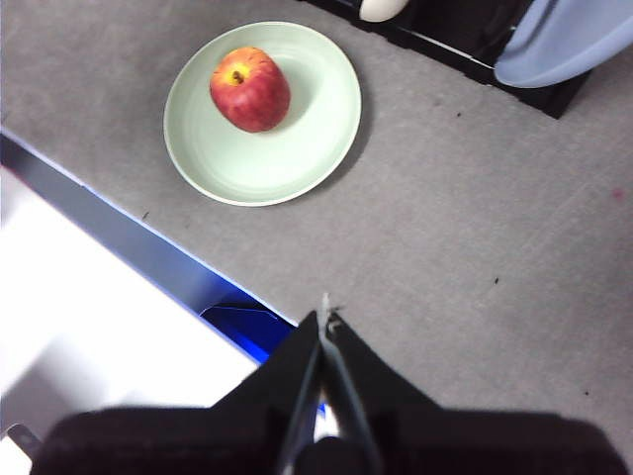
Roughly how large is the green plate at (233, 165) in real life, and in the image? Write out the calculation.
Physical size ≈ 20.2 cm
Edges: (191, 185), (333, 43)
Apparent size = √((333 − 191)² + (185 − 43)²) = 201 px
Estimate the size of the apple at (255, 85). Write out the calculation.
Physical size ≈ 6.7 cm
Edges: (225, 116), (276, 65)
Apparent size = √((276 − 225)² + (116 − 65)²) = 72 px
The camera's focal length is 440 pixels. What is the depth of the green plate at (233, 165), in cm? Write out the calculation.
Depth = focal length × physical size ÷ apparent size = 440 × 20.2 ÷ 201 = 44.2 cm
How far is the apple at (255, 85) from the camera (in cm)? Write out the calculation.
Depth = focal length × physical size ÷ apparent size = 440 × 6.7 ÷ 72 = 40.9 cm
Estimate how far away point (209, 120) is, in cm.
47.7
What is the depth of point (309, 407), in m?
0.102
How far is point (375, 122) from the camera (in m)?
0.453
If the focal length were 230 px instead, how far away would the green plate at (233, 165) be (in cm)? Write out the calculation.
Depth = focal length × physical size ÷ apparent size = 230 × 20.2 ÷ 201 = 23.1 cm
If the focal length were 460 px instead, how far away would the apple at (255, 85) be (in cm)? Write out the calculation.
Depth = focal length × physical size ÷ apparent size = 460 × 6.7 ÷ 72 = 42.8 cm
